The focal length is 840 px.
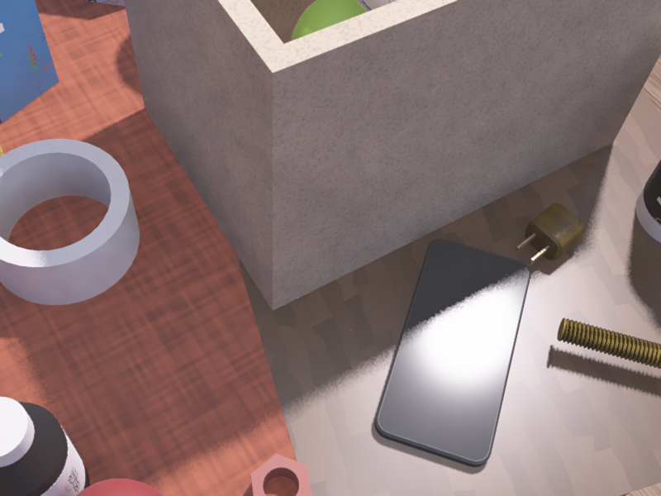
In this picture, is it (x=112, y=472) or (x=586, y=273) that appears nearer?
(x=112, y=472)

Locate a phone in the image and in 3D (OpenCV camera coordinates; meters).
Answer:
(454, 354), at (0.079, 0.067, 0.532)

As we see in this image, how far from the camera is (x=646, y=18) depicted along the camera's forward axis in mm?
516

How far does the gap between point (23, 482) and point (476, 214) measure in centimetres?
34.8

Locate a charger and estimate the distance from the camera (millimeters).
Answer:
[553,232], 566 millimeters

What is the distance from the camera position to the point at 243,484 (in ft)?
1.602

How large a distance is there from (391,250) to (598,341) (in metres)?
0.148

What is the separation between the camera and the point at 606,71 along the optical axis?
21.39 inches

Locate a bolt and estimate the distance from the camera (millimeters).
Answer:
(610,342), 524 millimeters

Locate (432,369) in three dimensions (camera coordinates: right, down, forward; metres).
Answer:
(0.064, 0.076, 0.525)

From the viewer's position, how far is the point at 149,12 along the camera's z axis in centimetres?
50.6

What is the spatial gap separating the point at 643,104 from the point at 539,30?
250 millimetres

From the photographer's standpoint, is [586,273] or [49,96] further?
[49,96]

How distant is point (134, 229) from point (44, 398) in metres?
0.121

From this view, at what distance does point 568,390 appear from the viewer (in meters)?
0.532

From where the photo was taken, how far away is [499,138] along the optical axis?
534 mm

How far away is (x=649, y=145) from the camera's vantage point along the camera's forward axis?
0.645 meters

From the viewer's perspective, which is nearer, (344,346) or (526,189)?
(344,346)

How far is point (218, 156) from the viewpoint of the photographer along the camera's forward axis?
0.505 meters

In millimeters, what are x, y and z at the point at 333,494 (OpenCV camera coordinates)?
(2, 144, 488)
